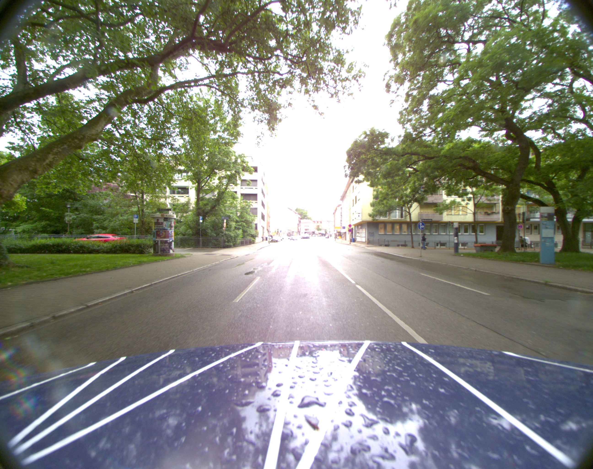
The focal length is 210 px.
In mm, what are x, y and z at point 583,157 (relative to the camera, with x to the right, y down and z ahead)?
(15648, -4311, 11414)

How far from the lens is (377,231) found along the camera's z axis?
111 ft

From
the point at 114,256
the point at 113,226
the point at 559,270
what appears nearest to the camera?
the point at 559,270

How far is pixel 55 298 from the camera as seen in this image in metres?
5.47

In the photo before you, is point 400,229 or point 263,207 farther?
point 263,207

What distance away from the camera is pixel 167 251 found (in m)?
13.5

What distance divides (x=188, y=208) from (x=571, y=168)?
41107mm

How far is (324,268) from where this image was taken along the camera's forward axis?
10434 millimetres

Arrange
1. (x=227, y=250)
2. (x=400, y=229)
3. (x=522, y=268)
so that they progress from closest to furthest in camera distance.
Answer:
(x=522, y=268) < (x=227, y=250) < (x=400, y=229)

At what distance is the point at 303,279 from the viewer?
7.89 m

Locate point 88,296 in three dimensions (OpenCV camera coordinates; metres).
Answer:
(-5.78, 1.64, 5.76)

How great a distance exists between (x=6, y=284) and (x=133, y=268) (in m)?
3.86

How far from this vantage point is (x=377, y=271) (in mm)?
9573

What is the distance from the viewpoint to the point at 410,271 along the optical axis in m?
9.93

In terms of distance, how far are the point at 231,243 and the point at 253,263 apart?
1205 centimetres

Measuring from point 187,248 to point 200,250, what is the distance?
9.18 ft

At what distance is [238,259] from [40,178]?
1016 centimetres

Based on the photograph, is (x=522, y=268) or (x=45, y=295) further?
(x=522, y=268)

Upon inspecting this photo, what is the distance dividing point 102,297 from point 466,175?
24721 millimetres

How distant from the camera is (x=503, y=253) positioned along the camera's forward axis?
13279mm

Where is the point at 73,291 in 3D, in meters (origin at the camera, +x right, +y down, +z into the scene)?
(-6.57, 1.60, 6.10)

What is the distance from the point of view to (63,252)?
50.8 feet

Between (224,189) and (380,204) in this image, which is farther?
(224,189)
